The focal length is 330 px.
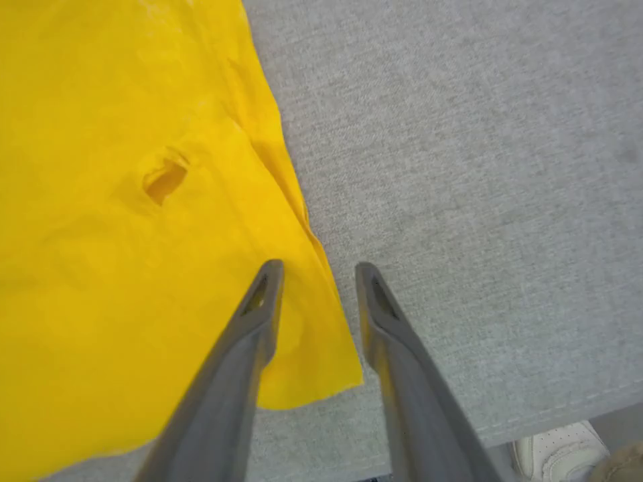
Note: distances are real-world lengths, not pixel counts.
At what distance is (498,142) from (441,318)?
0.218 ft

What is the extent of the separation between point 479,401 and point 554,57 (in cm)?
13.1

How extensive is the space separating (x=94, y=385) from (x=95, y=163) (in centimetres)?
9.5

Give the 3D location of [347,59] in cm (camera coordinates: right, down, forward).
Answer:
(1.0, -6.8, 12.5)

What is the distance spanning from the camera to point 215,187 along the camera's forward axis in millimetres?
127

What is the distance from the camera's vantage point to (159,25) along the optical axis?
5.33 inches

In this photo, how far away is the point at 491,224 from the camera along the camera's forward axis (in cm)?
11.9

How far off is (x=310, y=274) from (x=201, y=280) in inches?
1.74

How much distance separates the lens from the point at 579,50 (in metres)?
0.122

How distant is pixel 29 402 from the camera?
0.137 meters

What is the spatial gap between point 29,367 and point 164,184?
0.102 meters

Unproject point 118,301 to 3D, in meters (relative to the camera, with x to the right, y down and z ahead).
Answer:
(-0.084, 0.025, 0.134)

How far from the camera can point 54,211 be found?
0.135m

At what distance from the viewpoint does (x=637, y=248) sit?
12.0 centimetres

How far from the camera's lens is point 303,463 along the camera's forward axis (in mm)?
135

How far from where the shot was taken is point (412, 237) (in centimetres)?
12.2

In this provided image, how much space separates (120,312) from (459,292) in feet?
0.442

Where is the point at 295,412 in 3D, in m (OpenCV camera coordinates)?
(-0.010, 0.069, 0.132)
